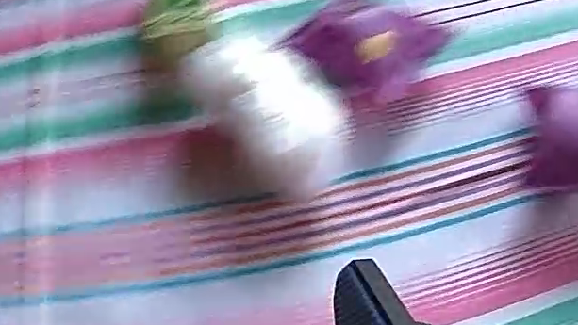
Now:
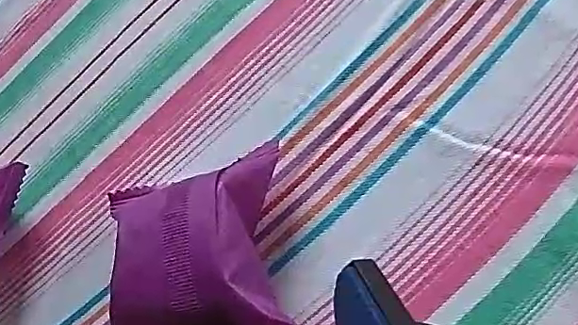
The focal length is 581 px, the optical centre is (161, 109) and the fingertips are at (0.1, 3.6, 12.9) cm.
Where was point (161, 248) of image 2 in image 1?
out of view
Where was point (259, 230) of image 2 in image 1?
out of view
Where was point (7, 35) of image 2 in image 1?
out of view
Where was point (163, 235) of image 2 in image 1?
out of view
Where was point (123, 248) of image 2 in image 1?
[558, 110]
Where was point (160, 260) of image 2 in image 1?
out of view
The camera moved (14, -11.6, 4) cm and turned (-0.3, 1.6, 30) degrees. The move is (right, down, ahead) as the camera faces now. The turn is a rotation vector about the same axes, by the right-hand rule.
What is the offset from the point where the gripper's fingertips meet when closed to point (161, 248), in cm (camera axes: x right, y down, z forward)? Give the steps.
In image 1: out of view, so can't triangulate
Depth by eye ~ 14.4 cm
Right of the camera = (x - centre x) * depth / focal length = (161 - 161) * 14.4 / 581 = 0.0 cm
Down from the camera = (y - centre y) * depth / focal length = (248 - 109) * 14.4 / 581 = 3.4 cm
From the fingertips = (right, down, depth) - fingertips = (0.0, 3.4, 14.4) - (0.1, 3.6, 12.9) = (-0.1, -0.2, 1.5) cm
Between the fingers? maybe
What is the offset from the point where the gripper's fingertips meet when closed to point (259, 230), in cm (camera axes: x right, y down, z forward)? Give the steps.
In image 1: out of view, so can't triangulate
Depth by eye ~ 16.9 cm
Right of the camera = (x - centre x) * depth / focal length = (259 - 161) * 16.9 / 581 = 2.9 cm
Down from the camera = (y - centre y) * depth / focal length = (230 - 109) * 16.9 / 581 = 3.5 cm
From the fingertips = (right, down, depth) - fingertips = (2.9, 3.5, 16.9) - (0.1, 3.6, 12.9) = (2.8, -0.1, 4.0) cm
Between the fingers? no
